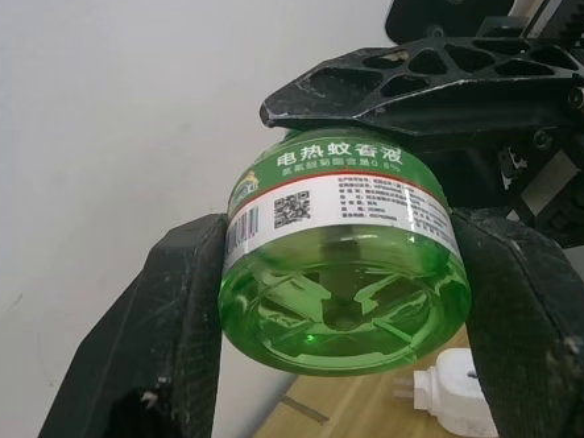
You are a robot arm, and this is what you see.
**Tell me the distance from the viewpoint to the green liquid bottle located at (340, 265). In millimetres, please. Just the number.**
77

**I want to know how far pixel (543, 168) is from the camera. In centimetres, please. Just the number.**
12.3

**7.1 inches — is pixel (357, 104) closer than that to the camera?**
yes

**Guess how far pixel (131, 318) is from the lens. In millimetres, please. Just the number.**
67

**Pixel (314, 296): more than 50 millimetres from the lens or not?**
yes

